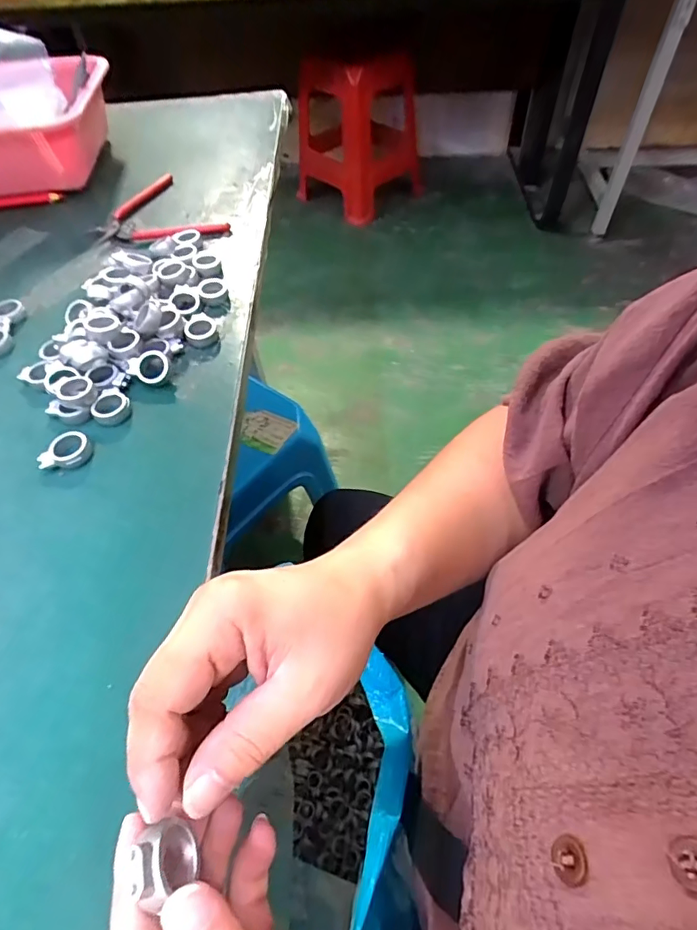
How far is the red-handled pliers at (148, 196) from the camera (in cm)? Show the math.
Edge pixels: (90, 231), (227, 222)
Actual size parallel to the image plane ≈ 14.4 cm
Size in pixels = √((227 - 90)² + (231 - 222)²) = 137 px
Focal length ≈ 500 px
Depth = focal length · actual size / size in pixels = 500 · 14.4 / 137 = 52.6 cm
